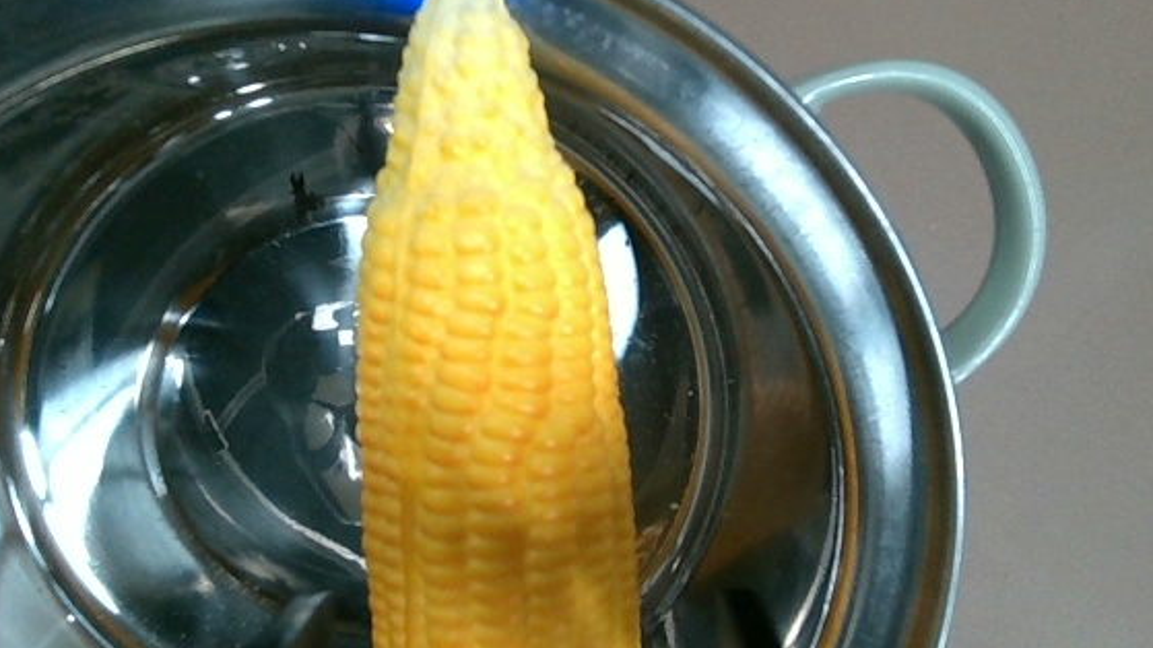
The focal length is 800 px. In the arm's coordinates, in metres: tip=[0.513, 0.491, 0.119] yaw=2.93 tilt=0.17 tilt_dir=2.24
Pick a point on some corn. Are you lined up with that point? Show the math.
Corn: pixel (496, 442)
Spot straight below the gripper: (527, 611)
Offset right in the image ≈ -0.005 m
Offset up in the image ≈ 0.044 m
Image right, in the arm's axes = (cos(yaw), sin(yaw)) = (cos(2.93), sin(2.93)) = (-0.978, 0.210)
Image up, in the arm's axes = (-sin(yaw), cos(yaw)) = (-0.210, -0.978)
Move = offset right · image right + offset up · image up = -0.005 · (-0.978, 0.210) + 0.044 · (-0.210, -0.978) = (-0.004, -0.044) m
New position = tip + move = (0.513, 0.491) + (-0.004, -0.044) = (0.509, 0.447) m
Distance to move = √((-0.004)² + (-0.044)²) = 0.044 m
Lined up (within 0.02 m)? 0.044 ≥ 0.02, so no
